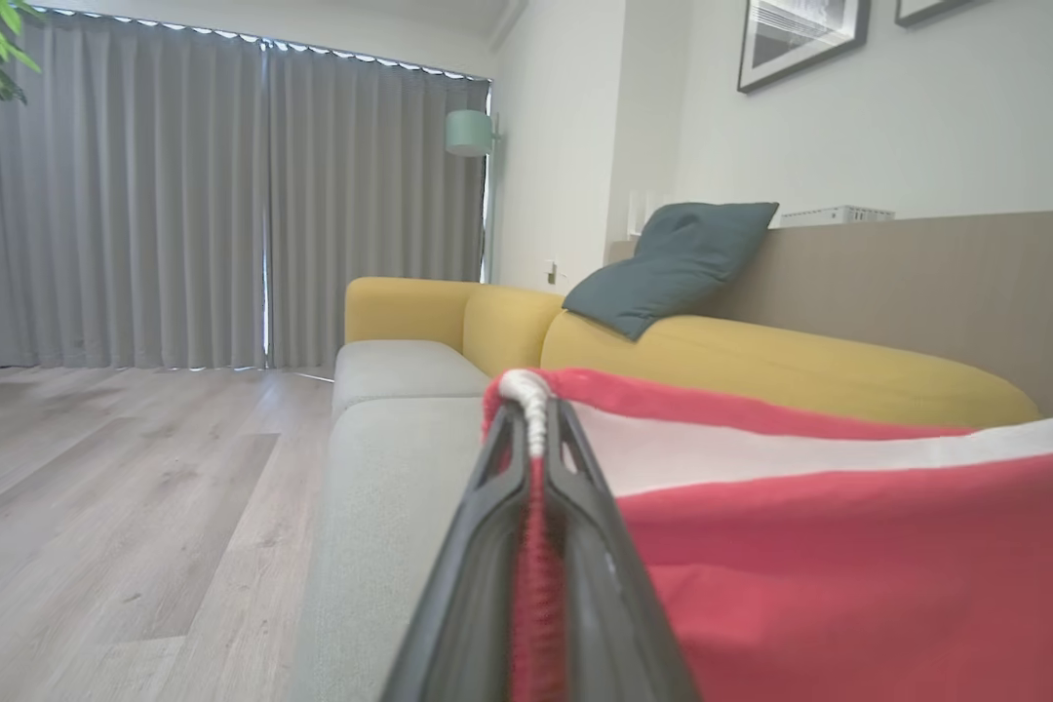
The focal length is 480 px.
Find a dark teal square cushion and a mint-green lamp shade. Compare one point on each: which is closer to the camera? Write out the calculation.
Dark teal square cushion: at (681, 268), depth ≈ 108.8 cm
Mint-green lamp shade: at (468, 133), depth ≈ 283.1 cm
Depths: 108.8 < 283.1
Closer: dark teal square cushion
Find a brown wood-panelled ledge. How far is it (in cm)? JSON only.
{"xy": [984, 283], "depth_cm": 67.5}
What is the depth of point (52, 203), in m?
2.665
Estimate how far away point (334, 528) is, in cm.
73.6
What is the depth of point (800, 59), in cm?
125.6
